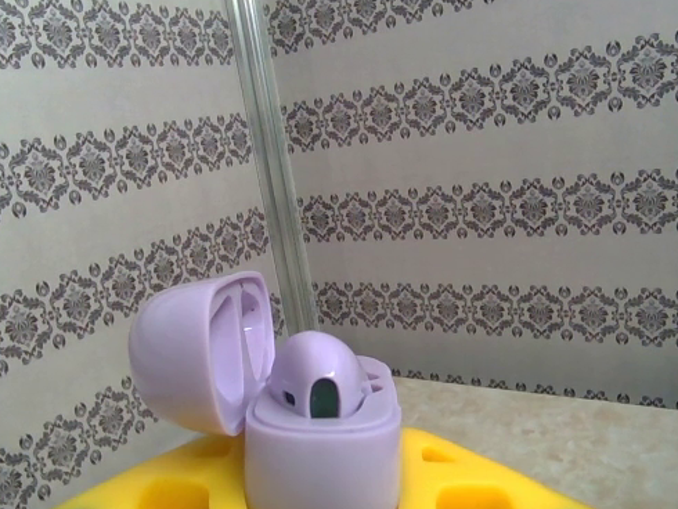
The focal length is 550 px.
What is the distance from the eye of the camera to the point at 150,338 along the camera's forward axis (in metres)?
0.07

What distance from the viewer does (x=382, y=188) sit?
73.6cm

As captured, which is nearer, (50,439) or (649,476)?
(649,476)

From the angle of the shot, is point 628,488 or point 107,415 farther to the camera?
point 107,415

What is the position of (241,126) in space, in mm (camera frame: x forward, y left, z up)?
(763, 137, 180)

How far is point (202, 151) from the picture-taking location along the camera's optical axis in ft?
2.30

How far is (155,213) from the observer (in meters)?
0.64

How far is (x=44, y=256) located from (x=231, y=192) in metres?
0.28

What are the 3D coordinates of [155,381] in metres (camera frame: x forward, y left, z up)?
(0.074, 0.025, -0.017)

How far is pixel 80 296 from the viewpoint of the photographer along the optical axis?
21.68 inches

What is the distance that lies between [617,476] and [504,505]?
0.49 m

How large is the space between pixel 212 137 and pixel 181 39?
0.12 metres

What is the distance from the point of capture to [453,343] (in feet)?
2.46

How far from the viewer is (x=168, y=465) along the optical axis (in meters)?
0.08

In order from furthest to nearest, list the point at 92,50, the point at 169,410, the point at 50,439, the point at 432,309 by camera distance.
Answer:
the point at 432,309 > the point at 92,50 > the point at 50,439 > the point at 169,410

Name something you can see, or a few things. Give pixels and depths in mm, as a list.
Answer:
- open purple case (318, 479): 67 mm

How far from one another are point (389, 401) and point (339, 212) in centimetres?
70.8

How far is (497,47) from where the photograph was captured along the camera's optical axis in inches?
24.15
